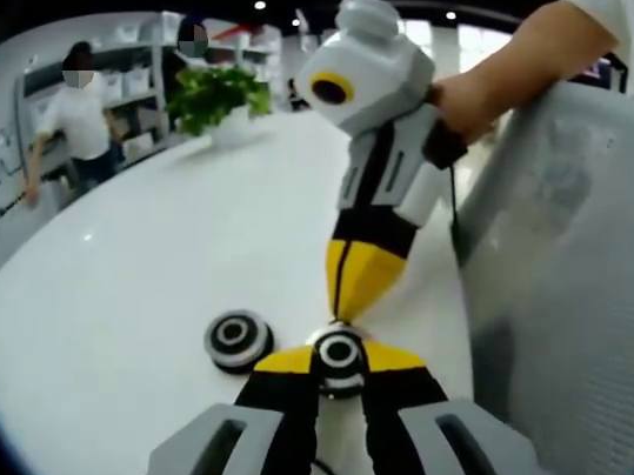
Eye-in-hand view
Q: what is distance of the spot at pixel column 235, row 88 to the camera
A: approx. 617 mm
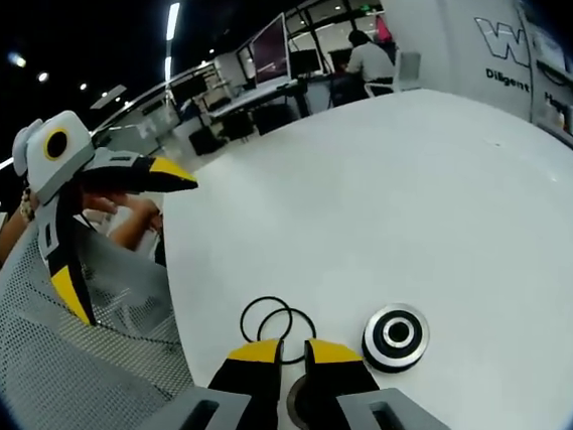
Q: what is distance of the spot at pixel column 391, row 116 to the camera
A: approx. 451 mm
